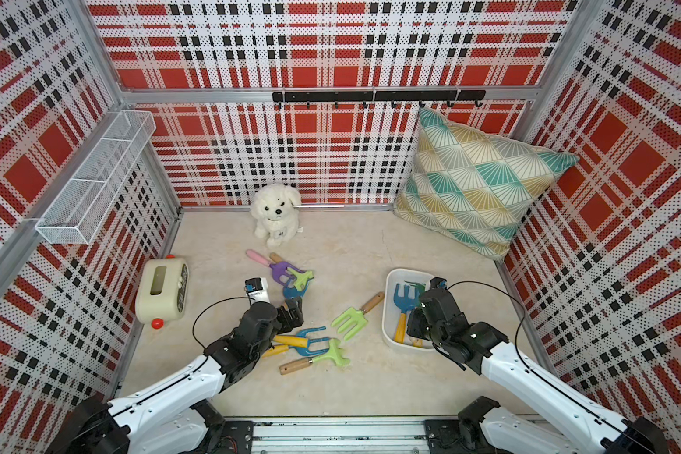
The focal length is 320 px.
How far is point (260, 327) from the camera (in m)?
0.62
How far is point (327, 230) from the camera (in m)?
1.16
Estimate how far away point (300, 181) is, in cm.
121.7
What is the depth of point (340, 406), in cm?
79.7
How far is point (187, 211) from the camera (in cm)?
125.5
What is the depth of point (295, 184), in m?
1.23
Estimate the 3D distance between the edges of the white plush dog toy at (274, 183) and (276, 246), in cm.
22.4
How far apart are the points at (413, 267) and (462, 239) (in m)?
0.19
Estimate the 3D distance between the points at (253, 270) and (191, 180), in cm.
43.5
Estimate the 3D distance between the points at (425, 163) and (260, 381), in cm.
79.7
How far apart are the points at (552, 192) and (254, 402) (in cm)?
99.3
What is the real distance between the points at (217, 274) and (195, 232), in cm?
21.5
